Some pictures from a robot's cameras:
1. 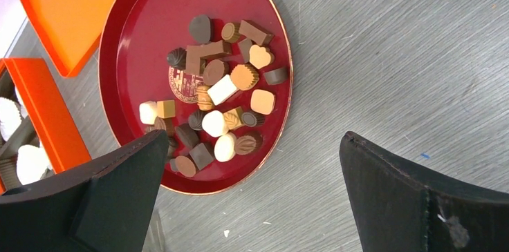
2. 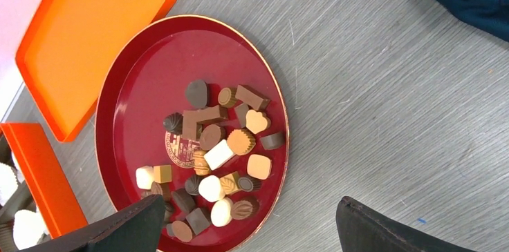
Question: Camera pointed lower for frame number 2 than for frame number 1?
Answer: no

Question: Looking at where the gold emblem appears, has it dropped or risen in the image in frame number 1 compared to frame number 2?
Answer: risen

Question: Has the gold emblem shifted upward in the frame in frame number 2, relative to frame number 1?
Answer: no

